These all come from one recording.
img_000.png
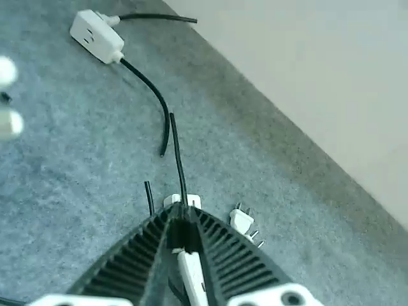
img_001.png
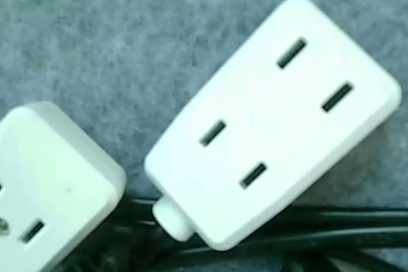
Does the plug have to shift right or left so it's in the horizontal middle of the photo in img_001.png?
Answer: Left.
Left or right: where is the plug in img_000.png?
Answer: Left.
